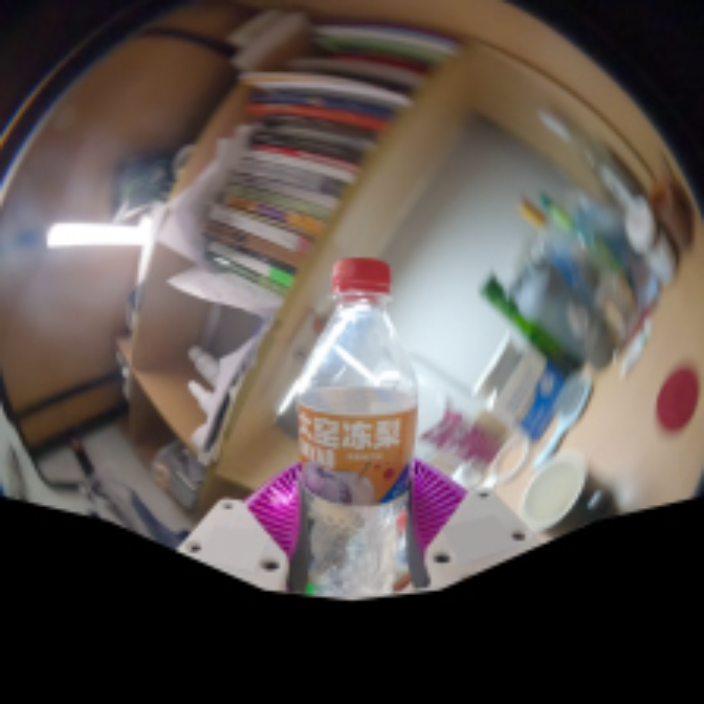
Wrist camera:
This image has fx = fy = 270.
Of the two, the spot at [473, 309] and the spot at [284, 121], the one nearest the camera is the spot at [284, 121].
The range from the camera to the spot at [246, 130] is 34.4 cm.
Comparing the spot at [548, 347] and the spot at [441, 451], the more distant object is the spot at [441, 451].
